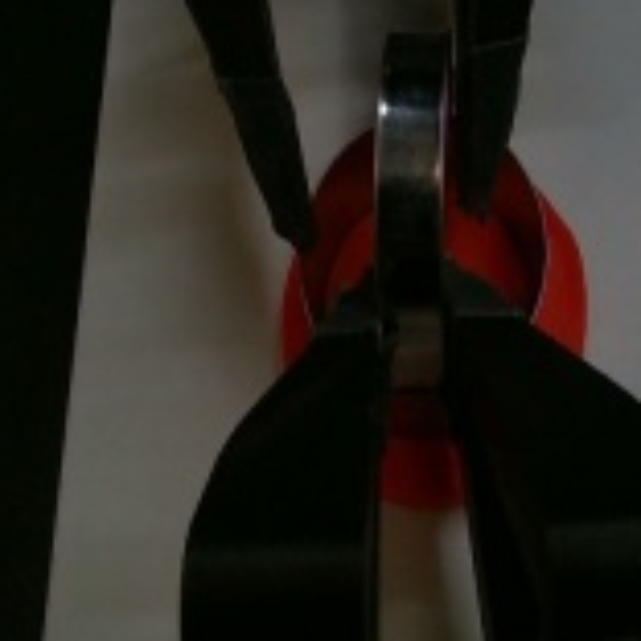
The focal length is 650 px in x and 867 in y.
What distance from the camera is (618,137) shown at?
16.7cm

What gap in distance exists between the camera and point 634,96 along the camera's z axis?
0.168 meters

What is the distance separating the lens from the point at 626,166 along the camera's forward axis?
16.5cm

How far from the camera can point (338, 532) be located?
7.5cm

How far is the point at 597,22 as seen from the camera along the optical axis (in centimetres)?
17.6
